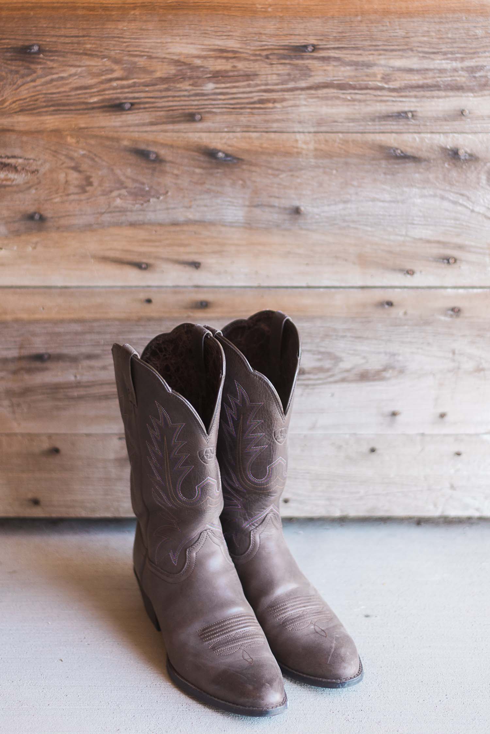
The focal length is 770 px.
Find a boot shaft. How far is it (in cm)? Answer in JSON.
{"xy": [172, 438], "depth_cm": 63.3}
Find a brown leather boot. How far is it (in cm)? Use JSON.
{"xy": [188, 523], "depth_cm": 64.7}
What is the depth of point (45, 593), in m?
0.733
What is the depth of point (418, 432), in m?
0.826
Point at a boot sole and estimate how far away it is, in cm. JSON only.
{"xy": [199, 691], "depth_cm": 60.9}
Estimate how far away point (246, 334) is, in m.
0.718
